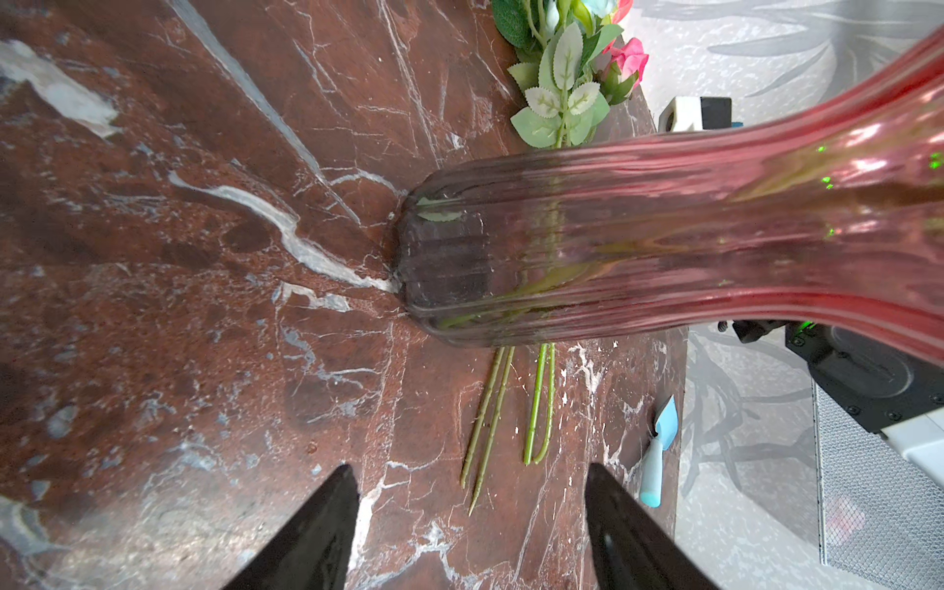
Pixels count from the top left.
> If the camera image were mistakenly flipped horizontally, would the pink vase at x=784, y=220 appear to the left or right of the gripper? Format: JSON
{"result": "left"}
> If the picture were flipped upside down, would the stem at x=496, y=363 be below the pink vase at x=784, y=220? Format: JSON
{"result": "no"}
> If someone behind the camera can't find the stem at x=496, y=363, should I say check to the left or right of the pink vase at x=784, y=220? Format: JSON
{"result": "left"}
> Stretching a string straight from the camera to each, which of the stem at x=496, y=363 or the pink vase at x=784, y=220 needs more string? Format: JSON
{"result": "the stem"}
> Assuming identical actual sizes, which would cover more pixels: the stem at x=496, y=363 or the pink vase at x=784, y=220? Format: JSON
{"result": "the pink vase"}
